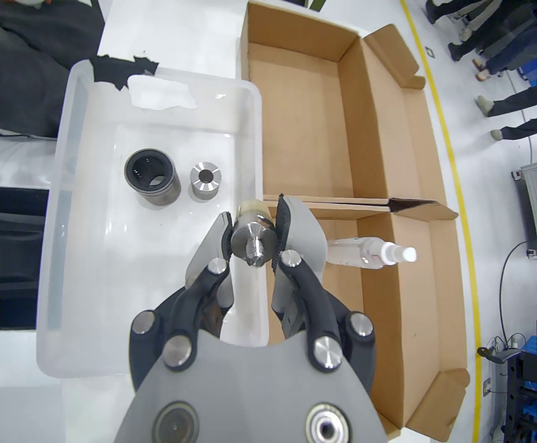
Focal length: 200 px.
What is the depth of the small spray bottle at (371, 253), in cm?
24.4
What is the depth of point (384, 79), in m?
0.387
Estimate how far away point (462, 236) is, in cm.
137.1
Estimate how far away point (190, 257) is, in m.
0.282
